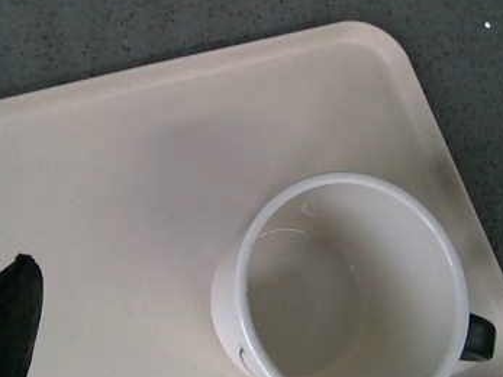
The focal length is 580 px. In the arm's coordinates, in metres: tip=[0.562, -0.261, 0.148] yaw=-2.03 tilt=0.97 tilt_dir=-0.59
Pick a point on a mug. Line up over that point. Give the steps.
Mug: at (341, 297)
Where the gripper would land: (149, 372)
Error right in the image ~ 0.098 m
Error up in the image ~ 0.039 m
Image right, in the arm's axes = (cos(yaw), sin(yaw)) = (cos(-2.03), sin(-2.03)) = (-0.443, -0.896)
Image up, in the arm's axes = (-sin(yaw), cos(yaw)) = (0.896, -0.443)
Move = error right * image right + error up * image up = 0.098 * (-0.443, -0.896) + 0.039 * (0.896, -0.443) = (-0.008, -0.105) m
New position = tip + move = (0.562, -0.261) + (-0.008, -0.105) = (0.554, -0.366) m
Distance to move = sqrt((-0.008)**2 + (-0.105)**2) = 0.105 m
Lined up before moving (within 0.02 m)? 0.105 >= 0.02, so no
